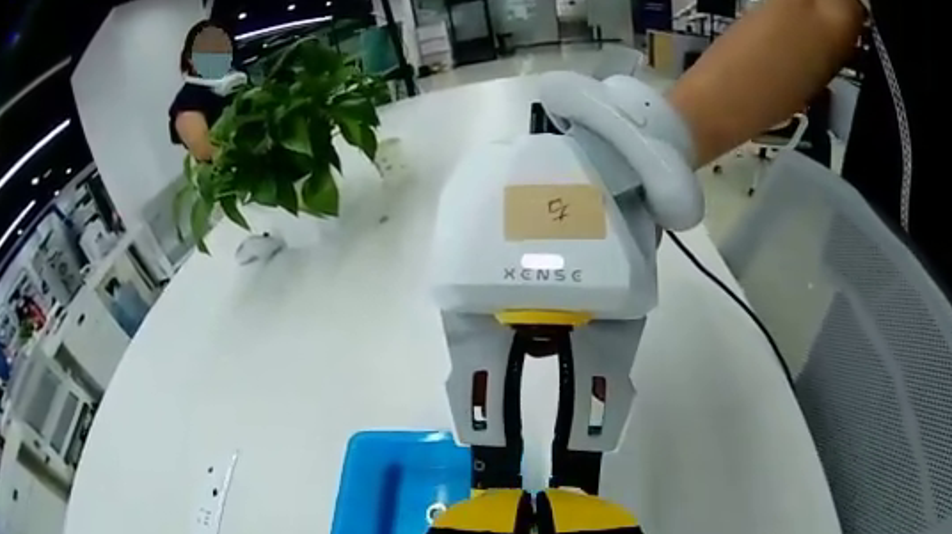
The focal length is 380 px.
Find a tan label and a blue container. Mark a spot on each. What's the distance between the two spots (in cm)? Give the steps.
Tan label: at (542, 212), depth ≈ 9.1 cm
Blue container: at (400, 474), depth ≈ 28.0 cm
Difference in the image plane ≈ 19.1 cm
Depth difference = 28.0 - 9.1 = 18.9 cm
Distance = √(difference in the image plane² + depth difference²) = √(19.1² + 18.9²) = 26.9 cm
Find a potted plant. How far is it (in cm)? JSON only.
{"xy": [272, 137], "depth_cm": 36.0}
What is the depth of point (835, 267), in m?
0.285
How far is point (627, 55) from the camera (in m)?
0.870
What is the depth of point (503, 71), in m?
4.283
